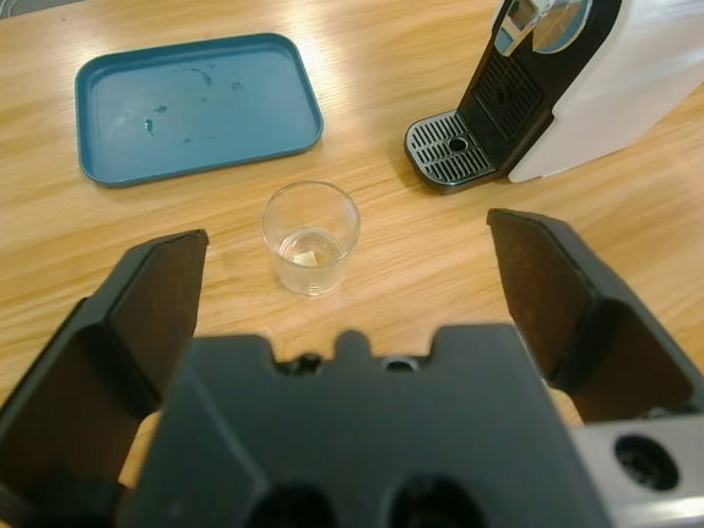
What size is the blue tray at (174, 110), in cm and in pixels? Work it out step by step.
Physical size ≈ 24.3 cm
Edges: (77, 127), (309, 83)
Size in the image = sqrt((309 - 77)^2 + (127 - 83)^2) = 236 px
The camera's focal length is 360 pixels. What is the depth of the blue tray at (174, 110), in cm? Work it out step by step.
Distance from the camera = focal length * physical size / size in the image = 360 * 24.3 / 236 = 37.1 cm
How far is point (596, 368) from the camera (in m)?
0.077
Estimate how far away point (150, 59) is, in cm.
40.6
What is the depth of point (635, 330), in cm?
6.7
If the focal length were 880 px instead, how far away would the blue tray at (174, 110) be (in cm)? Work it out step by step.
Distance from the camera = focal length * physical size / size in the image = 880 * 24.3 / 236 = 90.6 cm
